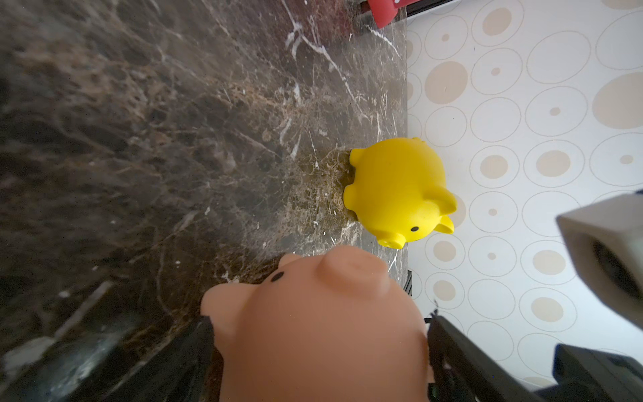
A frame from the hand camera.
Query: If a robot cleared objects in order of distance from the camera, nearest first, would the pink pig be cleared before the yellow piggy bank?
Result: Yes.
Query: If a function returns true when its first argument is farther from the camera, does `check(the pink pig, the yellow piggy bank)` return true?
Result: No.
